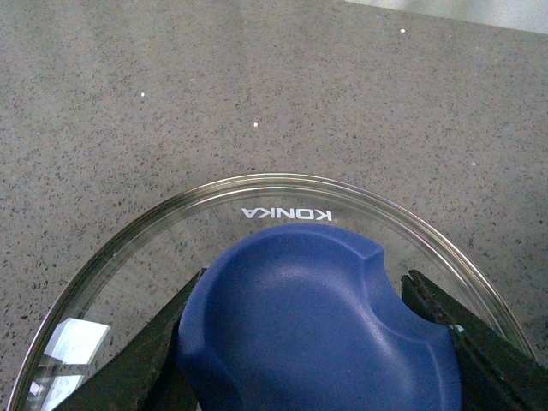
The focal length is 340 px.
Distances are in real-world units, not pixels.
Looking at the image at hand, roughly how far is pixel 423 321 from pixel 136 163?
0.203 metres

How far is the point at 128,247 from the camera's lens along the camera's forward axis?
13.4 cm

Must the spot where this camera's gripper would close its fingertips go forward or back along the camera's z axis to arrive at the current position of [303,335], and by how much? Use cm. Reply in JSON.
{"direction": "back", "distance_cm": 2.2}

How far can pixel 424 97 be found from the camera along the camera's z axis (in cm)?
28.8

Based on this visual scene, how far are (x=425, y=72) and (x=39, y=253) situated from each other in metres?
0.334

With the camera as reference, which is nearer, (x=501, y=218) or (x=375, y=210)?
(x=375, y=210)

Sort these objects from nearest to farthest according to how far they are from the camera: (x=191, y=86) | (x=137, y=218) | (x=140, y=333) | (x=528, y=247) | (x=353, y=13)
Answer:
(x=140, y=333), (x=137, y=218), (x=528, y=247), (x=191, y=86), (x=353, y=13)

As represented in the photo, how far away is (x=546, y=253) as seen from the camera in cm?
19.6

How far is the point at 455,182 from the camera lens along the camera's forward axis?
0.228 metres

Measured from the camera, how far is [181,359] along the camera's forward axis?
70mm

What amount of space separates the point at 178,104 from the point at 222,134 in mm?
51

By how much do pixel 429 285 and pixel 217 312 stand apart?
0.056 metres

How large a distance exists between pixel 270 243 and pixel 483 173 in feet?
0.698

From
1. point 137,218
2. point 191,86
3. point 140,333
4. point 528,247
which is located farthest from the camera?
point 191,86

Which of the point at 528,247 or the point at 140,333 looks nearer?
the point at 140,333

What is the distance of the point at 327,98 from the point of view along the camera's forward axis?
11.07 inches

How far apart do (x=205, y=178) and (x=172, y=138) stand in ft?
0.156

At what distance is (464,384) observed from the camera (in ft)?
0.250

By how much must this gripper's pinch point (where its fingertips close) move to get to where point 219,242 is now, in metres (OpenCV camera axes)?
(-0.033, -0.007, 0.054)

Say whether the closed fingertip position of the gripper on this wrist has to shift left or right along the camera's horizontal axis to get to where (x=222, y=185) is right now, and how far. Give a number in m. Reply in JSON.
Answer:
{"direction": "left", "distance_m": 0.031}

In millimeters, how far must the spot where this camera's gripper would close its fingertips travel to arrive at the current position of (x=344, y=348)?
27

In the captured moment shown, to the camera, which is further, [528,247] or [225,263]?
[528,247]

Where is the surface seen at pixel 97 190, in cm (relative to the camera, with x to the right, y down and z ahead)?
(-10.9, -1.3, 21.1)

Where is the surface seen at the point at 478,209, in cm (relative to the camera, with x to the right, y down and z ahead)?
(13.0, -0.1, 21.4)

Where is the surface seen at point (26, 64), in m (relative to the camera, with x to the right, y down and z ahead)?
(-0.216, -0.128, 0.296)

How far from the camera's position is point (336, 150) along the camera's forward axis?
9.52 inches

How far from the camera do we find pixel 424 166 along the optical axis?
9.27 inches
